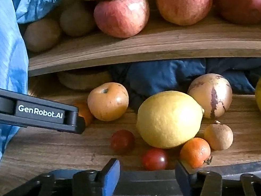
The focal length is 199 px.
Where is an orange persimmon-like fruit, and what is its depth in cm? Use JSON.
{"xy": [108, 102], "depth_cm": 21.4}
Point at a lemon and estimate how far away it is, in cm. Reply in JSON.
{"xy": [169, 119], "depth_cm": 17.0}
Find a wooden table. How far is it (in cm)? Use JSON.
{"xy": [65, 150], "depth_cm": 22.9}
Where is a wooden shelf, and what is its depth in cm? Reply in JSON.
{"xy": [171, 44], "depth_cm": 20.0}
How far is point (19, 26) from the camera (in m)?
0.231
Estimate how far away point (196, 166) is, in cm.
16.7
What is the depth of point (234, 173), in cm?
15.6
